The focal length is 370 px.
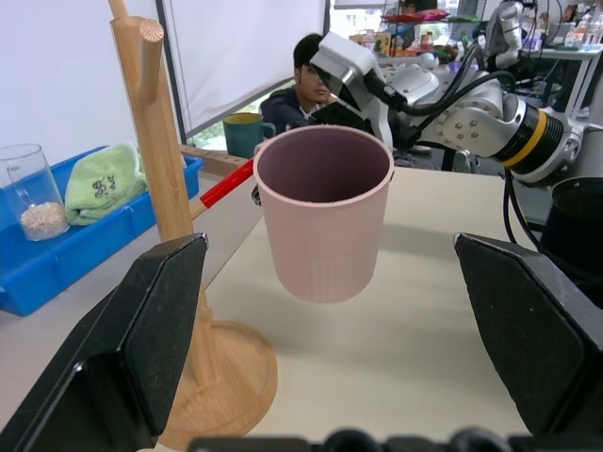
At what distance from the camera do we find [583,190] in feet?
1.049

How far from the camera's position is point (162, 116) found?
20.4 centimetres

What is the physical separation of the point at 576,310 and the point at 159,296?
0.075m

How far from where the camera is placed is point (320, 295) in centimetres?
28.3

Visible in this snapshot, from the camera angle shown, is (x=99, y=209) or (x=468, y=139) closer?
(x=468, y=139)

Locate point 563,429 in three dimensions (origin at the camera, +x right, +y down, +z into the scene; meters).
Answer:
(0.046, 0.036, 0.064)

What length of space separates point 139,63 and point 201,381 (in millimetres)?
246

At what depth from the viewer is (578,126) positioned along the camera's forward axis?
1.062ft

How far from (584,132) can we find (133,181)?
0.580 meters

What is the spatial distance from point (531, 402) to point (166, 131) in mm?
203

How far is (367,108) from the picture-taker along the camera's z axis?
0.307 m

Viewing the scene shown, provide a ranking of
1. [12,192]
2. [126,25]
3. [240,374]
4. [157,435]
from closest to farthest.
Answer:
1. [157,435]
2. [126,25]
3. [240,374]
4. [12,192]

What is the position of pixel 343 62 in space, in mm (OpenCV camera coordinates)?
(32, -126, 280)

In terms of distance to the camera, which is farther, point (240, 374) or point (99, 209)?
point (99, 209)

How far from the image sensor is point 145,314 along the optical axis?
6.5 cm

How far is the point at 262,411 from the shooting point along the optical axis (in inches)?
11.58

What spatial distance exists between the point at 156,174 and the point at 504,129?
0.283 meters

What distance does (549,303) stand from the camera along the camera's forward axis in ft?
0.217

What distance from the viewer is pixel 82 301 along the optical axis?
1.407 feet

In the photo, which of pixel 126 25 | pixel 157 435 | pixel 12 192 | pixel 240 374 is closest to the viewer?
pixel 157 435

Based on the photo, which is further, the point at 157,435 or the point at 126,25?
the point at 126,25

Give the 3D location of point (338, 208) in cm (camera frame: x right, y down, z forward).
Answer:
(2.2, -1.1, 22.0)

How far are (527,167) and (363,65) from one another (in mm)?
181
